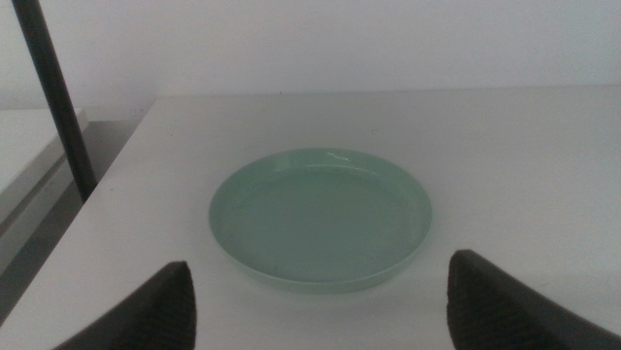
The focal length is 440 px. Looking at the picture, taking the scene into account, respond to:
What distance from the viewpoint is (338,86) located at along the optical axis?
2.067ft

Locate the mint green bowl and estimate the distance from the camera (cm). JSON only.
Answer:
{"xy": [320, 214], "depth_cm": 38.8}

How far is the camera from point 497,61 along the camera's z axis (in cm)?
61.0

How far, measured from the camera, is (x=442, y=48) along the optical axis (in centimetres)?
60.1

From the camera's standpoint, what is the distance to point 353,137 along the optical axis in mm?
519

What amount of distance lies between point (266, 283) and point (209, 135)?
0.875 feet

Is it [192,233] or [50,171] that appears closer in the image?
[192,233]

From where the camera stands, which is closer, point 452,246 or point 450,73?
point 452,246

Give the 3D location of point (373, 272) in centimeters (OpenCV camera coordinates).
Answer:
(4.7, 7.2, 32.4)

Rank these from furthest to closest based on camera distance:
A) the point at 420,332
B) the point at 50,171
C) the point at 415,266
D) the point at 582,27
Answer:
the point at 582,27 → the point at 50,171 → the point at 415,266 → the point at 420,332

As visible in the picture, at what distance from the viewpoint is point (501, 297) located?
0.09m

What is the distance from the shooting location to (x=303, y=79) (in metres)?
0.62

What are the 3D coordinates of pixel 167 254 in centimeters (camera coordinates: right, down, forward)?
(-11.3, 6.3, 34.8)

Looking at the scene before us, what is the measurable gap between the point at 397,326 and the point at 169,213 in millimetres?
224

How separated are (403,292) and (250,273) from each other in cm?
10.9

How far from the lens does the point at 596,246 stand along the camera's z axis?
1.125 feet

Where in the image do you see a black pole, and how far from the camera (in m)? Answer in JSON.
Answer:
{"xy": [53, 97], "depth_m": 0.390}

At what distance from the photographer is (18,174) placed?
0.45m

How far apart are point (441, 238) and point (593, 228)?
12.6cm
